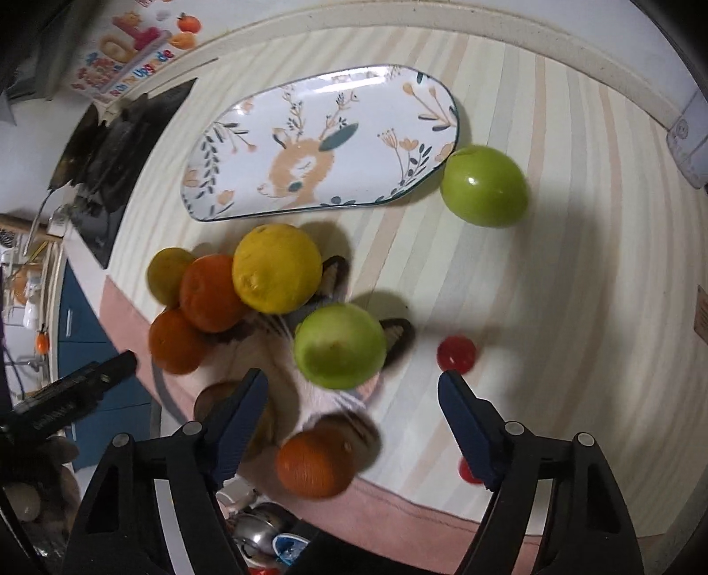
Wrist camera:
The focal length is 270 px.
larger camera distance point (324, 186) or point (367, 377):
point (324, 186)
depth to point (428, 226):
18.5 centimeters
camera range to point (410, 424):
17.5 centimeters
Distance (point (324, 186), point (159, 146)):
36.8 centimeters
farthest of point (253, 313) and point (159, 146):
point (159, 146)
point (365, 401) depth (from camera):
18.6 centimeters
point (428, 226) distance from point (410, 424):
14.0 centimeters
